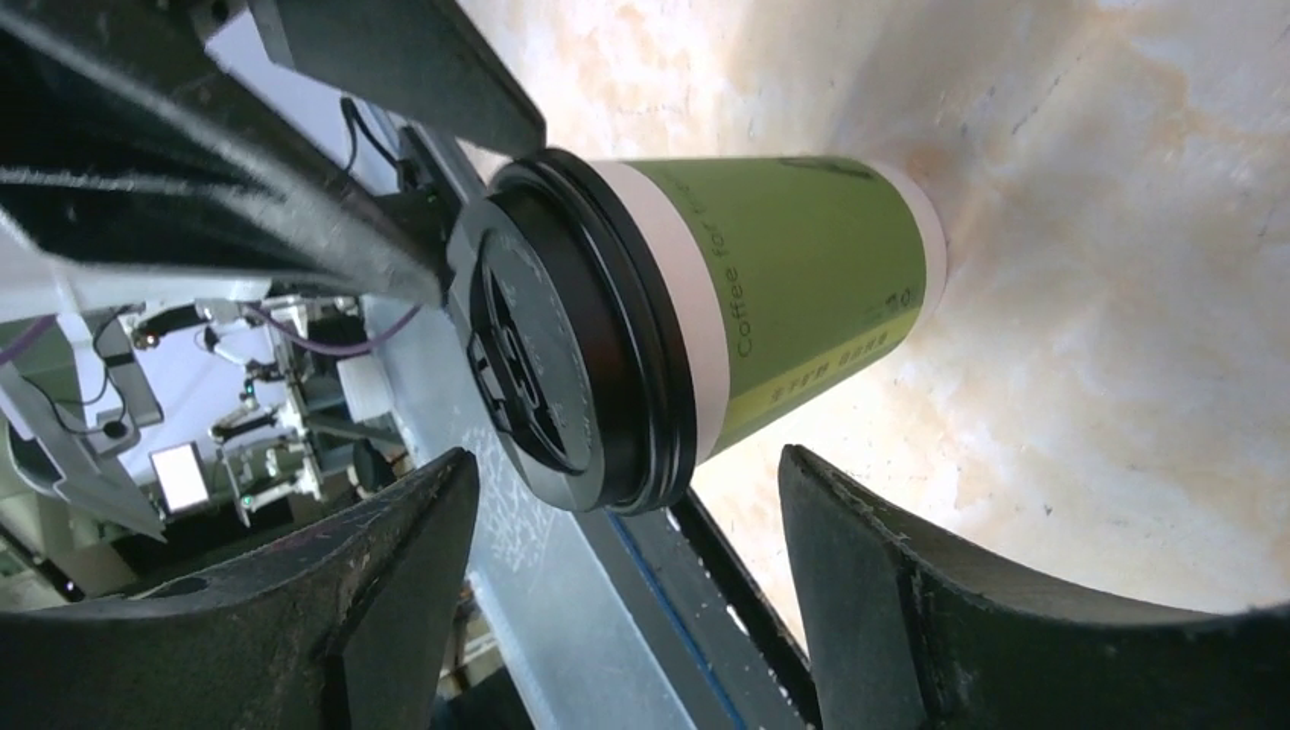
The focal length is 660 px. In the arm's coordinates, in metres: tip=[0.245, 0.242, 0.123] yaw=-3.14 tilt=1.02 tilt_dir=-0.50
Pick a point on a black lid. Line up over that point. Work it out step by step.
Black lid: at (575, 349)
Going straight down, the gripper lands at: (628, 460)
Gap right in the image ~ 0.005 m (measured parallel to the ground, though from here the point appears left of the landing spot)
Gap up in the image ~ 0.033 m
Image right, in the arm's axes = (cos(yaw), sin(yaw)) = (cos(-3.14), sin(-3.14)) = (-1.000, -0.002)
Image up, in the arm's axes = (-sin(yaw), cos(yaw)) = (0.002, -1.000)
Move = gap right * image right + gap up * image up = 0.005 * (-1.000, -0.002) + 0.033 * (0.002, -1.000) = (-0.005, -0.033) m
Goal = tip + move = (0.245, 0.242) + (-0.005, -0.033) = (0.240, 0.209) m
Distance to move = sqrt((-0.005)**2 + (-0.033)**2) = 0.033 m
Lined up already (within 0.02 m)? 0.033 >= 0.02, so no
